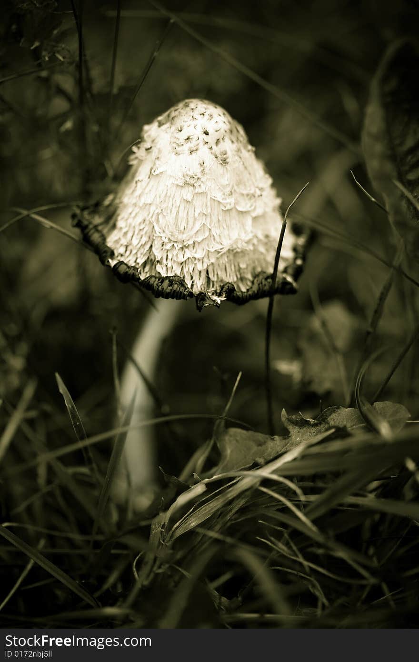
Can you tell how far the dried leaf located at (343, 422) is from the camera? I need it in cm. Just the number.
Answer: 18.7
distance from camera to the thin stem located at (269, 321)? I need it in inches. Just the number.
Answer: 7.8
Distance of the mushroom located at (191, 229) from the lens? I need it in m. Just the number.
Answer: 0.190
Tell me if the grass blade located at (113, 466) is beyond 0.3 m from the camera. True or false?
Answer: false
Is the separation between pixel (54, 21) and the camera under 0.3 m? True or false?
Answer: true
